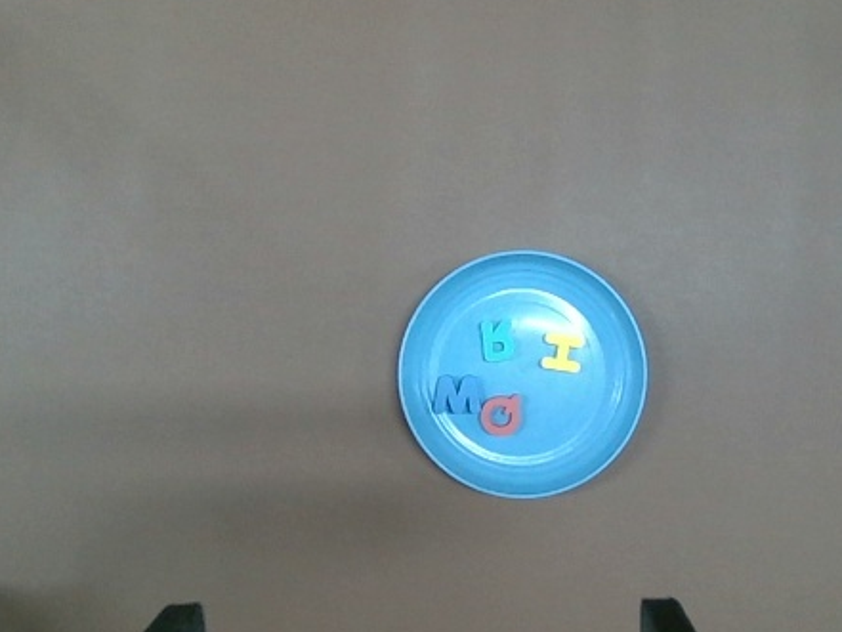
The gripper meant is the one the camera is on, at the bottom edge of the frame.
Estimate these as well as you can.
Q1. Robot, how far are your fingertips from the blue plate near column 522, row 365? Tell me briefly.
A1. Distance is 449 millimeters.

